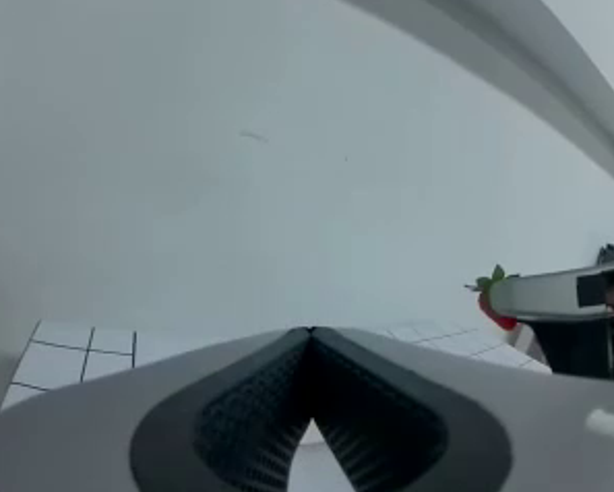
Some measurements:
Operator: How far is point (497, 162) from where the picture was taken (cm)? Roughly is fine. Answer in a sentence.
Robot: The distance from the camera to point (497, 162) is 69 centimeters.
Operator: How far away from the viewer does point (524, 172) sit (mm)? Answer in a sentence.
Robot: The estimated depth of point (524, 172) from the camera is 750 millimeters.
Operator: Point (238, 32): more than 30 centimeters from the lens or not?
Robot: Yes.
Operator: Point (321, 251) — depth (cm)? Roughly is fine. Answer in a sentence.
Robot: Point (321, 251) sits 58 centimeters from the camera.
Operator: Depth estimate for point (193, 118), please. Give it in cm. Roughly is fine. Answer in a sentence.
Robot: Point (193, 118) has a depth from the camera of 42 centimeters.
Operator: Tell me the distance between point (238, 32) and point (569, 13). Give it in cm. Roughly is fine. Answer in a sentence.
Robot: The direct distance between point (238, 32) and point (569, 13) works out to 76 centimeters.
